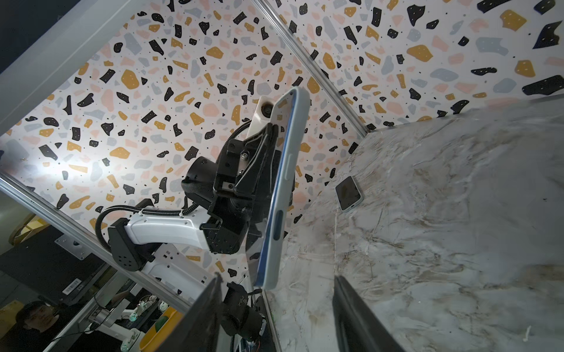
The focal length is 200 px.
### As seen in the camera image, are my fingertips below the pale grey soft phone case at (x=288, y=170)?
Yes.

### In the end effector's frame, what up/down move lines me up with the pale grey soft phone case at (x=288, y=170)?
It's 26 mm up in the gripper's frame.

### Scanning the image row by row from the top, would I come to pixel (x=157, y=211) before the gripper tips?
Yes.

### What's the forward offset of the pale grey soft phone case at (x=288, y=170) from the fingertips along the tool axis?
Looks like 66 mm.

